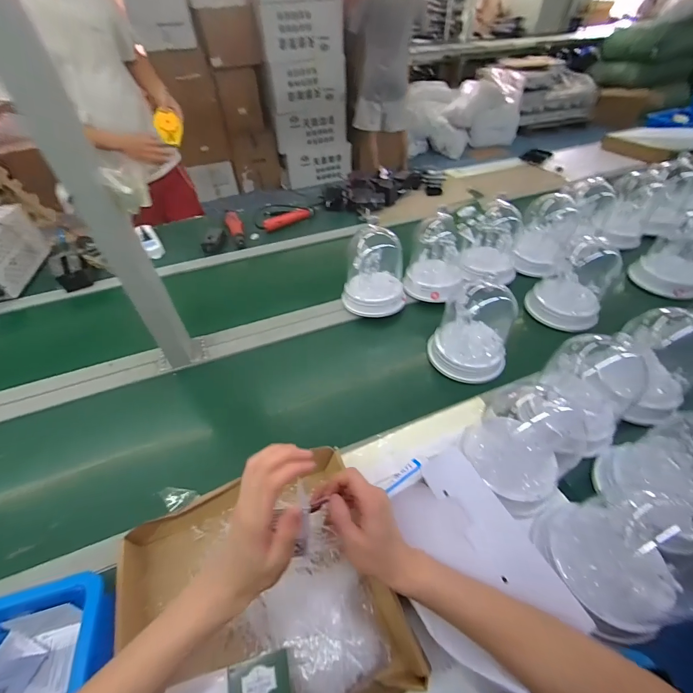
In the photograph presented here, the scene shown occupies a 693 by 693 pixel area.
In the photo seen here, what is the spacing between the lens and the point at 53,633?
1.371ft

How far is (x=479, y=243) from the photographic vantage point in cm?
87.8

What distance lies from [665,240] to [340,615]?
106.8 centimetres

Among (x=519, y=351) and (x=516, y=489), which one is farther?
(x=519, y=351)

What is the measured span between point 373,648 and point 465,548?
151 millimetres

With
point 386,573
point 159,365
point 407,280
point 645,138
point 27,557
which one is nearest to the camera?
point 386,573

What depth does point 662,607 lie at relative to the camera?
1.195ft

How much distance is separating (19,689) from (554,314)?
1054 millimetres

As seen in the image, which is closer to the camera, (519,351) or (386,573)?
(386,573)

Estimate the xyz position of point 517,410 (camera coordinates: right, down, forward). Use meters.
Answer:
(0.231, 0.087, 0.455)

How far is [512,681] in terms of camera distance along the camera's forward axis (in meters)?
0.324

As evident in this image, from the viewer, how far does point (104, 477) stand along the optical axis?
107.9cm

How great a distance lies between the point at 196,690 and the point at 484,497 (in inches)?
14.95

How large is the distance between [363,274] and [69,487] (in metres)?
1.126

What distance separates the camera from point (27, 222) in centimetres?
99.7

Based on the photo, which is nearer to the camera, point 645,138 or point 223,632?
point 223,632

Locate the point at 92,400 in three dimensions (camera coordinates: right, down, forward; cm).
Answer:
(-73.3, 15.7, 97.1)

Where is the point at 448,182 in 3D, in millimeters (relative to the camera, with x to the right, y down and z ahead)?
(399, -646, 1323)

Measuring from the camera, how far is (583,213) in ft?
3.017

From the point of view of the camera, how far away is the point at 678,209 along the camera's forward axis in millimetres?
940

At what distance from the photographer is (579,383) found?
21.60 inches

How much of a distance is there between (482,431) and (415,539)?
176mm

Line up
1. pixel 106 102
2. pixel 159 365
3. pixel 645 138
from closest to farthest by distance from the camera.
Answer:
1. pixel 159 365
2. pixel 106 102
3. pixel 645 138
